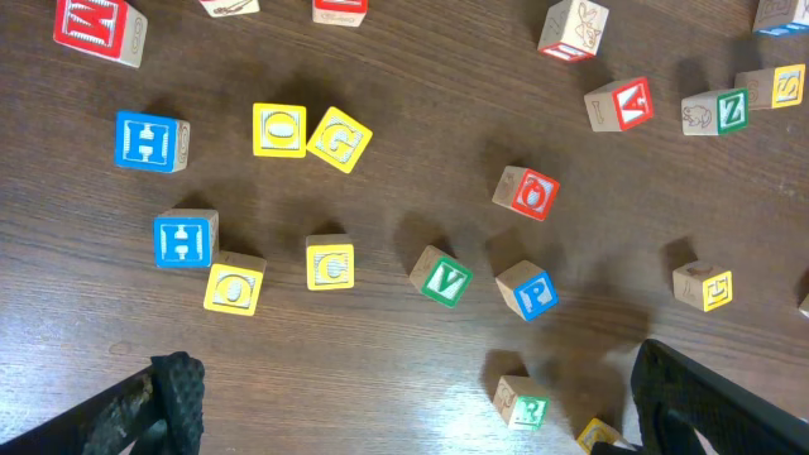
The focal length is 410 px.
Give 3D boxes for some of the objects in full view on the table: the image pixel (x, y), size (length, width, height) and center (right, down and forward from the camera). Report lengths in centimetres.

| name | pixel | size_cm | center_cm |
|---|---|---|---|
| blue letter block | [144, 142] | [3.4, 3.1, 3.2] | [-14.6, -5.0, 24.2] |
| yellow letter block | [235, 278] | [3.5, 3.1, 3.0] | [-11.0, 3.4, 27.0] |
| yellow letter block | [330, 258] | [3.3, 2.9, 3.0] | [-5.1, 2.2, 28.2] |
| red letter block | [531, 194] | [3.3, 3.0, 3.1] | [8.8, -2.6, 30.5] |
| red letter block | [625, 105] | [3.3, 3.3, 3.2] | [16.0, -9.3, 30.8] |

